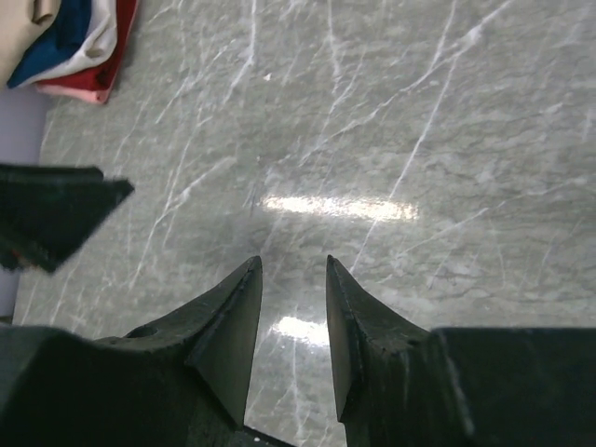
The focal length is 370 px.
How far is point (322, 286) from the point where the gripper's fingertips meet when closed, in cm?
24.6

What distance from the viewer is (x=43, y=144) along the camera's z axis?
679 millimetres

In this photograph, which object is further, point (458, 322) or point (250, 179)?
point (250, 179)

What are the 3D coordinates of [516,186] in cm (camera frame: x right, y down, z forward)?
(18.4, -3.0, 31.6)

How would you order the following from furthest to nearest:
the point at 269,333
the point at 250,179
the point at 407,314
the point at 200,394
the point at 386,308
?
the point at 250,179 > the point at 269,333 > the point at 407,314 > the point at 386,308 > the point at 200,394

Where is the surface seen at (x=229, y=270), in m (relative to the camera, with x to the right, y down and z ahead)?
(-0.093, 0.060, 0.448)

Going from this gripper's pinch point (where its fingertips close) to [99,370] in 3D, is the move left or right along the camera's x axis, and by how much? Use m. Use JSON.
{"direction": "left", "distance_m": 0.019}

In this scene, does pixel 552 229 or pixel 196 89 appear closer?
pixel 552 229

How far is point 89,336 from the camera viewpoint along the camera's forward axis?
557 mm

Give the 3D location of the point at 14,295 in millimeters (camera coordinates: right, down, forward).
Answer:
(-562, 143, 699)

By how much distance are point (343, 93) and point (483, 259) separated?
22.5 cm

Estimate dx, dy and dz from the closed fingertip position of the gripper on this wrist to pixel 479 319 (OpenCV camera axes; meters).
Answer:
(0.157, 0.068, 0.169)

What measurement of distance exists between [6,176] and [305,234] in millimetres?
263

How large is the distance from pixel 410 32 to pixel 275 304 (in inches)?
12.78

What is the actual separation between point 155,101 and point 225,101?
0.139 meters

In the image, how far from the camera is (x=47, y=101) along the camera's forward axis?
27.08 inches

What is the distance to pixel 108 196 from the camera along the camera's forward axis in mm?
270

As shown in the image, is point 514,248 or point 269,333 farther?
point 269,333

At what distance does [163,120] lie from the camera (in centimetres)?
53.3

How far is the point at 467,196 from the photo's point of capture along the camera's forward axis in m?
0.333

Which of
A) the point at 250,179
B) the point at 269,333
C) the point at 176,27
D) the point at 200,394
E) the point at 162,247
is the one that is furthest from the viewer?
the point at 176,27

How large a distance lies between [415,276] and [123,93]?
20.86 inches

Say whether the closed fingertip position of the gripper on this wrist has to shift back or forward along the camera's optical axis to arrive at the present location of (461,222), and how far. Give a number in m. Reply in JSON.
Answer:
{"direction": "forward", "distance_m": 0.184}

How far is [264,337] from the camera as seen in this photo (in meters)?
0.415

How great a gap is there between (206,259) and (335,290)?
38.0 cm

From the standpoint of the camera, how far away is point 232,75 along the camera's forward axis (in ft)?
1.577

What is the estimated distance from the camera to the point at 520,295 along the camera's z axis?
0.306 m
